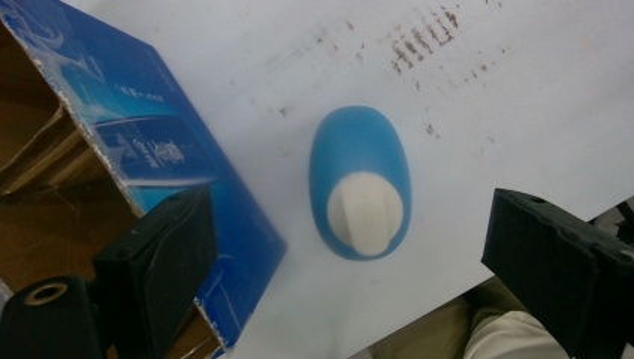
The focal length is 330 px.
camera-nearest of the spot at pixel column 154, row 168 and the blue bottle seen at column 359, row 193: The blue bottle seen at column 359, row 193
the blue bottle seen at column 359, row 193 / the spot at pixel column 174, row 68 distance: 274mm
the spot at pixel column 174, row 68 depth: 324mm
the spot at pixel column 220, row 96–the spot at pixel column 313, row 289 distance: 222mm
lens-to-spot at pixel column 313, row 289 distance: 346mm
the spot at pixel column 482, row 24 range from camera: 301mm
